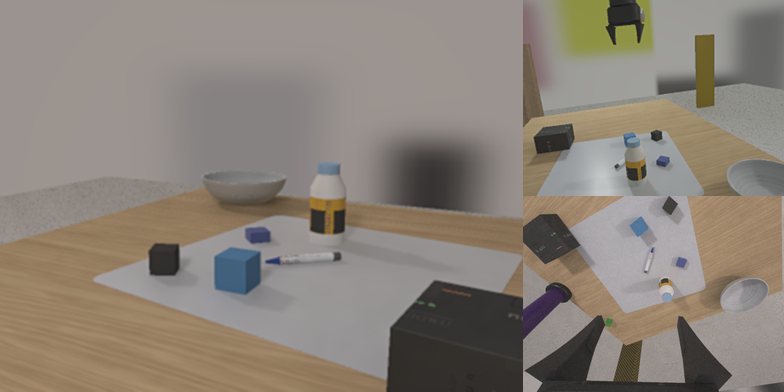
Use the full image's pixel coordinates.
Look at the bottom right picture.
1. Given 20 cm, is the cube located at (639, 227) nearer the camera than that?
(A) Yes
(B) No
B
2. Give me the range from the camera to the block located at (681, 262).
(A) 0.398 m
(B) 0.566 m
A
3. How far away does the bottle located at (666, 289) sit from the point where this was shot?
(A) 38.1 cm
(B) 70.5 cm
A
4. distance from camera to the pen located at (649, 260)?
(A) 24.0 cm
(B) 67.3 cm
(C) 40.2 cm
C
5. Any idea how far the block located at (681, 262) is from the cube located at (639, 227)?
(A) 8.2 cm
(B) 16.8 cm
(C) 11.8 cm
B
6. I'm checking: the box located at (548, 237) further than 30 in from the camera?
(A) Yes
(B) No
B
